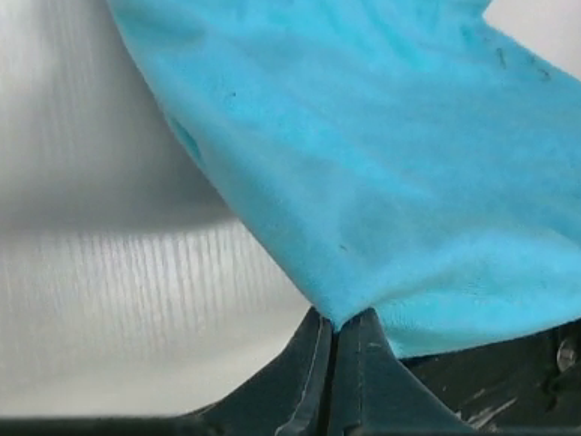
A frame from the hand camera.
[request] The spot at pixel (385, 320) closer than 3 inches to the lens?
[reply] no
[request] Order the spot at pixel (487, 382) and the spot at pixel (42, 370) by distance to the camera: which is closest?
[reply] the spot at pixel (42, 370)
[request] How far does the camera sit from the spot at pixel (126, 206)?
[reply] 9.6 inches
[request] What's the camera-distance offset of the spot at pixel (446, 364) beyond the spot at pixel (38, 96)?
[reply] 5.6 inches
